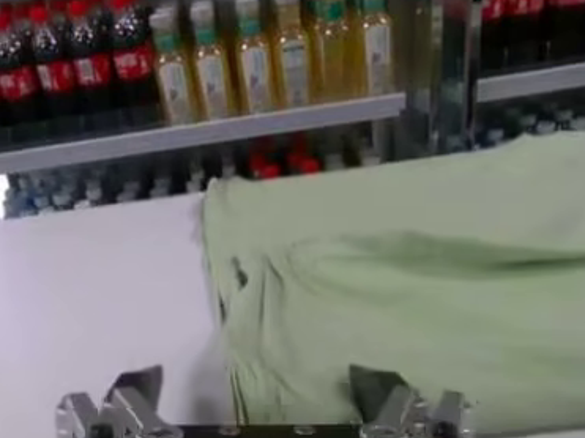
- The point at column 366, row 188 is how far from the camera?
- 16.2 in
- The point at column 297, row 120 is how far from the camera?
- 37.8 in
- The point at column 49, row 96 is how far from the camera?
- 36.0 in
